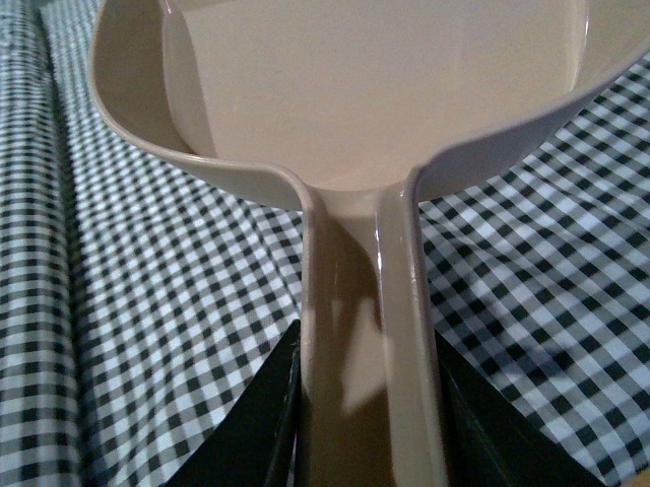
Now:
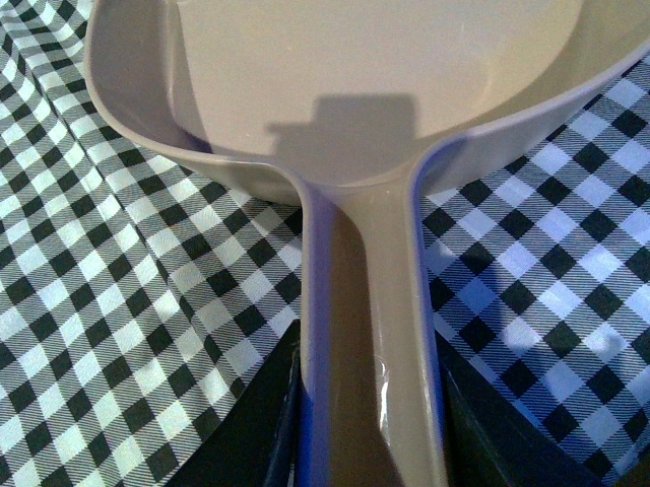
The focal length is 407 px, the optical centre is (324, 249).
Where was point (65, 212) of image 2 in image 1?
[260, 299]
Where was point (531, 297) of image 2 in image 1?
[518, 393]
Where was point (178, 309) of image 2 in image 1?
hidden
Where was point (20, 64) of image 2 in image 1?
[246, 211]
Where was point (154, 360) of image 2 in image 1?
hidden
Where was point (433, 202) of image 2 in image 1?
[470, 330]
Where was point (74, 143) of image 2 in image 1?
[269, 260]
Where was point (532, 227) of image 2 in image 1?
[524, 354]
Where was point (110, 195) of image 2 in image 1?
[286, 294]
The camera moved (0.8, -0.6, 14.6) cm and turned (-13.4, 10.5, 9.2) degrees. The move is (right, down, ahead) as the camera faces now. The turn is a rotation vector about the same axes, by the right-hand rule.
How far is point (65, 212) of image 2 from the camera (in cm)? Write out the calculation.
In image 1: (260, 299)
Lens distortion: small
Corrected for the turn = (260, 299) rotated by (13.4, -10.5, -9.2) degrees = (182, 220)
Shift in x = 182 − 65 = 117 px
Pixels from centre = 182 − 324 = -142 px
Depth = (focal length × move right − pixels from centre × move ahead) ÷ shift = (407 × 0.8 − (-142) × 14.6) ÷ 117 = (325.6 − (-2073.2)) ÷ 117 = 2398.8 ÷ 117 = 20.5 cm
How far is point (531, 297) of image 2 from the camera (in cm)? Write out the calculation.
In image 1: (518, 393)
Lens distortion: small
Corrected for the turn = (518, 393) rotated by (13.4, -10.5, -9.2) degrees = (438, 263)
Shift in x = 438 − 531 = -93 px
Pixels from centre = 438 − 324 = 114 px
Depth = (focal length × move right − pixels from centre × move ahead) ÷ shift = (407 × 0.8 − 114 × 14.6) ÷ (-93) = (325.6 − 1664.4) ÷ (-93) = -1338.8 ÷ (-93) = 14.4 cm
